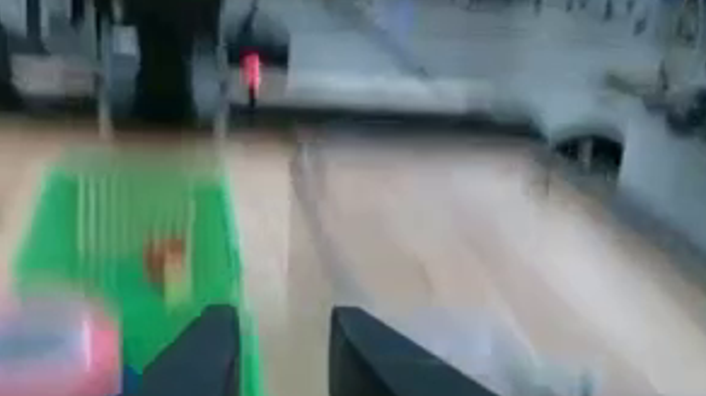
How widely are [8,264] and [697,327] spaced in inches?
17.11

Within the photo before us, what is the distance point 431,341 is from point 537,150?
38.5cm

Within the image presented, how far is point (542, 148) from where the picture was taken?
0.804 meters

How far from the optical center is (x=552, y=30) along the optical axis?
4.932 metres

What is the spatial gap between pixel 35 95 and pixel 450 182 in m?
0.388

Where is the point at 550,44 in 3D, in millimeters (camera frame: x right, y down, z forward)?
(1066, -853, 4610)

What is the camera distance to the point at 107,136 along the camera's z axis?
689 mm

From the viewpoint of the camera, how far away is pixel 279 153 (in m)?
0.713

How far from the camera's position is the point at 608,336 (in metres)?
0.504

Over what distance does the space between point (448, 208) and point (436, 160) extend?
0.353 feet

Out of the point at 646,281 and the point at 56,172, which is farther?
the point at 646,281

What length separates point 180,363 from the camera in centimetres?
8.2

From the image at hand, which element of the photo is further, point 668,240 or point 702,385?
point 668,240

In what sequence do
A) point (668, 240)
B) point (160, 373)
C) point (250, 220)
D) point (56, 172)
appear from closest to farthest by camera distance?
1. point (160, 373)
2. point (56, 172)
3. point (250, 220)
4. point (668, 240)

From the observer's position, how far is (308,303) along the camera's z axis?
48.3 cm

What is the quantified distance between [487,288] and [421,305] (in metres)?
0.056

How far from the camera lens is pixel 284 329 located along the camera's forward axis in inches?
17.89

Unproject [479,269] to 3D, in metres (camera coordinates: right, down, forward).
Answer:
(0.084, 0.049, 0.559)

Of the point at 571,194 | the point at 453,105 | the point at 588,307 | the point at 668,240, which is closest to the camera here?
the point at 588,307

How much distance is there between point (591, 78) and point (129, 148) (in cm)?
393.9

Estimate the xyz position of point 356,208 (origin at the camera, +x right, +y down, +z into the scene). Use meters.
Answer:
(0.000, 0.009, 0.624)

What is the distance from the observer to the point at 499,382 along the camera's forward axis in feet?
1.447

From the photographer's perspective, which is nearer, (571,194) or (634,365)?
(634,365)
